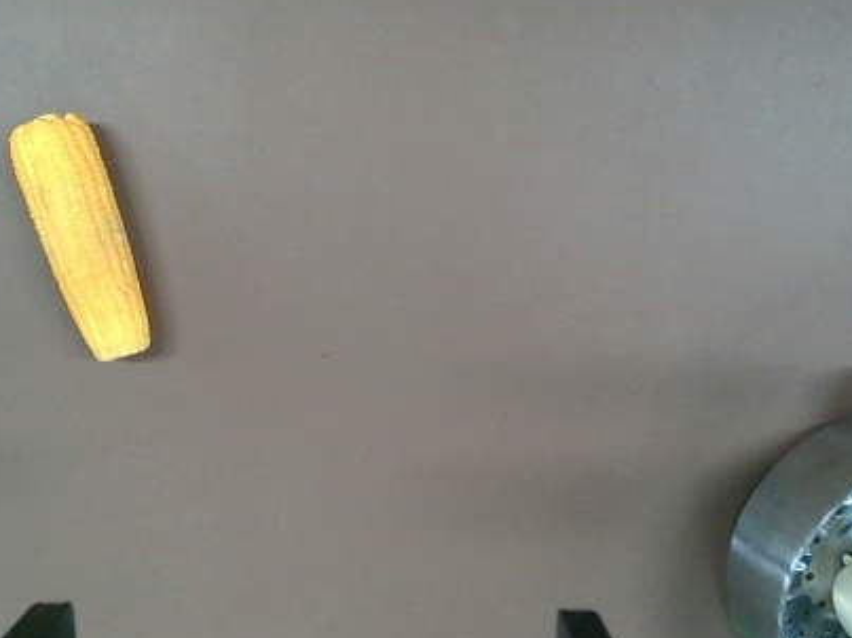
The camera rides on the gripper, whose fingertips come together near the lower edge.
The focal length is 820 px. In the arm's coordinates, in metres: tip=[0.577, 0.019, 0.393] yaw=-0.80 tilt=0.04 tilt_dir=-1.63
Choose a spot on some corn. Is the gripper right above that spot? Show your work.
Corn: at (56, 153)
Spot straight below the gripper: (339, 334)
Offset right in the picture ≈ -0.167 m
Offset up in the picture ≈ 0.118 m
Picture right, in the arm's axes = (cos(yaw), sin(yaw)) = (cos(-0.80), sin(-0.80)) = (0.697, -0.717)
Picture up, in the arm's axes = (-sin(yaw), cos(yaw)) = (0.717, 0.697)
Move = offset right × picture right + offset up × picture up = -0.167 × (0.697, -0.717) + 0.118 × (0.717, 0.697) = (-0.032, 0.202) m
Goal = tip + move = (0.577, 0.019) + (-0.032, 0.202) = (0.545, 0.221) m
Length of the move = √((-0.032)² + 0.202²) = 0.205 m
Lined up (within 0.02 m)? 0.205 ≥ 0.02, so no
